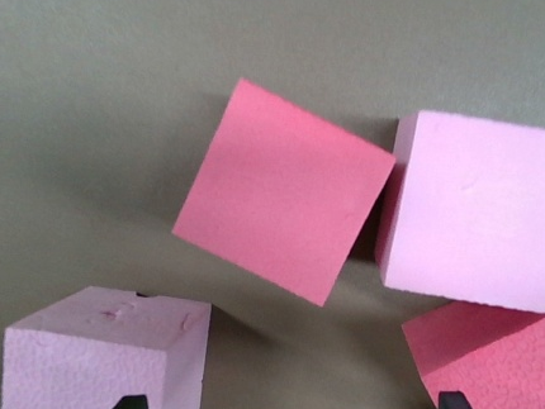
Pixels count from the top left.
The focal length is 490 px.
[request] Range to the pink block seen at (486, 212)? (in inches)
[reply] 6.3 inches.
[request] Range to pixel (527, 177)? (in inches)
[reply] 6.2 inches.
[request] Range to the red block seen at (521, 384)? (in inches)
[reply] 6.4 inches.
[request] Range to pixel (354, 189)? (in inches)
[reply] 6.5 inches.
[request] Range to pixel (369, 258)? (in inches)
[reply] 8.9 inches.
